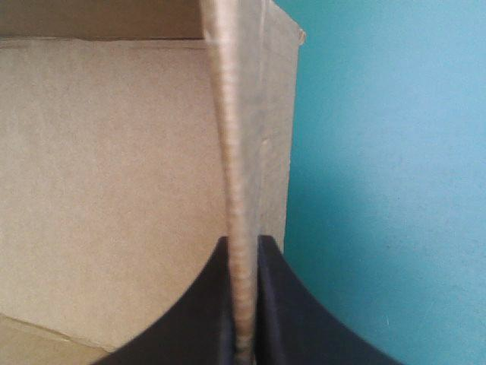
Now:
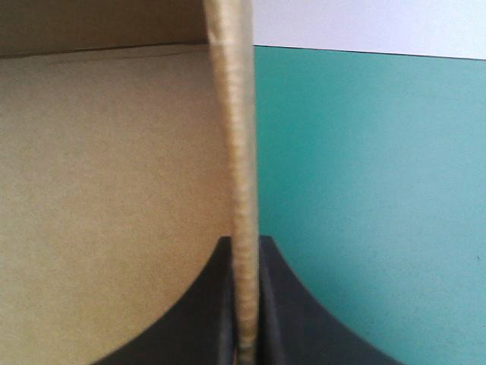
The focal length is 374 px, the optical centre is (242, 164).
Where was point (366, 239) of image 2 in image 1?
[392, 142]
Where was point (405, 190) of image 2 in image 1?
[443, 82]
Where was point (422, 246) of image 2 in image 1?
[460, 149]
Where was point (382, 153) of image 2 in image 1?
[417, 37]
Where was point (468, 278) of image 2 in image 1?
out of view
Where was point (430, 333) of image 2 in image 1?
[463, 246]
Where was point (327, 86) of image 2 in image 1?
out of view
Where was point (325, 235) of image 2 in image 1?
[342, 140]
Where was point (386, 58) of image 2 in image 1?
out of view
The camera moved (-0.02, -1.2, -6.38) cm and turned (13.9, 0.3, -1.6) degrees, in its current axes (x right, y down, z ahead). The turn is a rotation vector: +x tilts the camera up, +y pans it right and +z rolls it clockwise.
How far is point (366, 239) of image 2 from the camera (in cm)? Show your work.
Match in image 1: (392, 142)
Lens distortion: small
Corrected for the turn = (392, 142) rotated by (-13.9, -0.3, 1.6) degrees = (391, 238)
Parallax in x = 391 - 366 = 25 px
Pixels from centre = 391 - 242 = 149 px
Depth = (focal length * move right - pixels from centre * move ahead) / parallax = (374 * (-0.02) - 149 * (-6.38)) / 25 = (-7.48 - (-950.62)) / 25 = 943.14 / 25 = 37.7 cm
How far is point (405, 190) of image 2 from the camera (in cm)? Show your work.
Match in image 1: (443, 82)
Lens distortion: small
Corrected for the turn = (443, 82) rotated by (-13.9, -0.3, 1.6) degrees = (437, 180)
Parallax in x = 437 - 405 = 32 px
Pixels from centre = 437 - 242 = 195 px
Depth = (focal length * move right - pixels from centre * move ahead) / parallax = (374 * (-0.02) - 195 * (-6.38)) / 32 = (-7.48 - (-1244.1)) / 32 = 1236.62 / 32 = 38.6 cm
